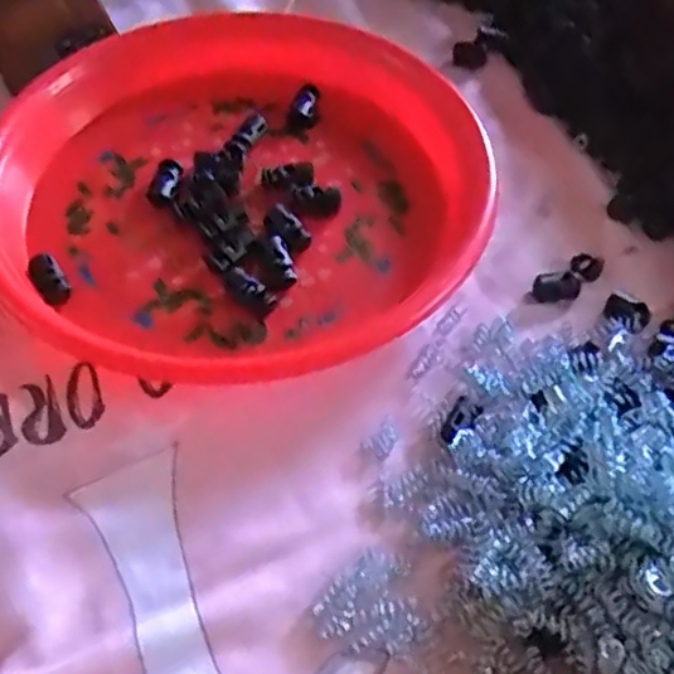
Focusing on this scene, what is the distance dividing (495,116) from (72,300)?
254 mm

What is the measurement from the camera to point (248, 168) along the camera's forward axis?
393mm

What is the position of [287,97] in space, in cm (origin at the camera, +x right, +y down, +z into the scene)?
(-2.7, -12.9, 42.5)

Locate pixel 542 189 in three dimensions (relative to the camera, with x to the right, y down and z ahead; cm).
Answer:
(10.6, -7.6, 41.4)

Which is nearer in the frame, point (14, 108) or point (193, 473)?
point (193, 473)

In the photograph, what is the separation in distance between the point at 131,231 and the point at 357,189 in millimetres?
114

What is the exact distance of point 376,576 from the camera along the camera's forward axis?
0.287 metres

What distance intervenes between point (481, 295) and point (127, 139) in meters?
0.201

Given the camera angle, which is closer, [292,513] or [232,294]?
[292,513]

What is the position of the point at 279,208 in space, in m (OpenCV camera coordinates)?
(-0.028, -0.061, 0.370)

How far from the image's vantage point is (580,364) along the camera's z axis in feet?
1.113

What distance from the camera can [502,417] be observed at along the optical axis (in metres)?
0.321

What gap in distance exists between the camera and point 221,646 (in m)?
0.270

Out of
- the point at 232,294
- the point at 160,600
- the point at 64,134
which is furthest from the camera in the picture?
the point at 64,134

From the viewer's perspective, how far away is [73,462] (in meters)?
0.308

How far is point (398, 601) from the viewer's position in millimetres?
281

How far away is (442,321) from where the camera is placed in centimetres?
35.6

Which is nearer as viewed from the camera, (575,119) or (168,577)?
(168,577)

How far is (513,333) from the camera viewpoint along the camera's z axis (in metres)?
0.356

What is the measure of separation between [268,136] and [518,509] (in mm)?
233

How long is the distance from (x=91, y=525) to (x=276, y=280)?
5.40 inches

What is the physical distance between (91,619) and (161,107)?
0.268m

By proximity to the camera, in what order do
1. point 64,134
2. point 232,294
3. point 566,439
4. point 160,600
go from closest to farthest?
point 160,600
point 566,439
point 232,294
point 64,134
